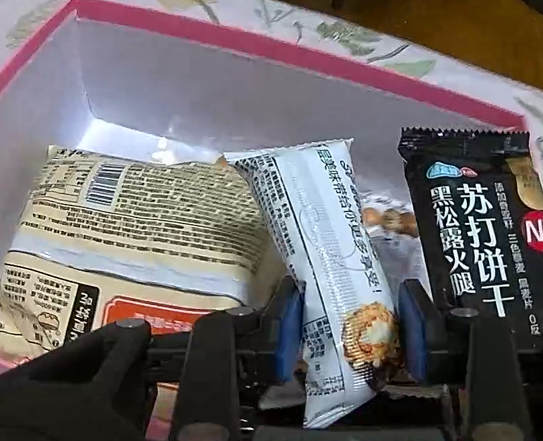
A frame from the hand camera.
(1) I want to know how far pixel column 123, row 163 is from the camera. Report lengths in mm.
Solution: Roughly 264 mm.
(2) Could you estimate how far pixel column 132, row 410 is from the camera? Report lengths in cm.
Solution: Estimated at 8.0 cm.
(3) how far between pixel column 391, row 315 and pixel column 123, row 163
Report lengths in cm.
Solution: They're about 17.9 cm apart.
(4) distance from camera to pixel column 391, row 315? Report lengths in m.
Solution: The camera is 0.140 m from pixel column 391, row 315.
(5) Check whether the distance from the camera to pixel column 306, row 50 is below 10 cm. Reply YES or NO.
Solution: NO
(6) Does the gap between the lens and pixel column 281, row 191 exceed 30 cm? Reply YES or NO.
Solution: NO
